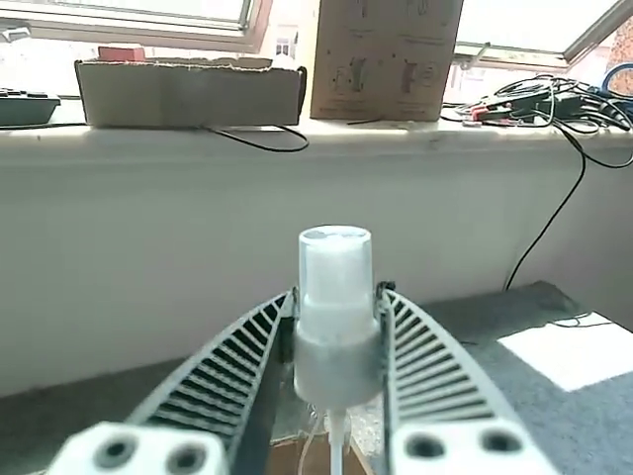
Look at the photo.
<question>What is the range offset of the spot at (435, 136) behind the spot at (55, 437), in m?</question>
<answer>0.124</answer>
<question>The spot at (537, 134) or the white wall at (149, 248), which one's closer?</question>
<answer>white wall at (149, 248)</answer>
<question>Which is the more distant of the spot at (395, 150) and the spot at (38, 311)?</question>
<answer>spot at (395, 150)</answer>
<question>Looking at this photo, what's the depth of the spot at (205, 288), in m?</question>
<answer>0.497</answer>
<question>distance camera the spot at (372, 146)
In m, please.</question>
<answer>0.493</answer>
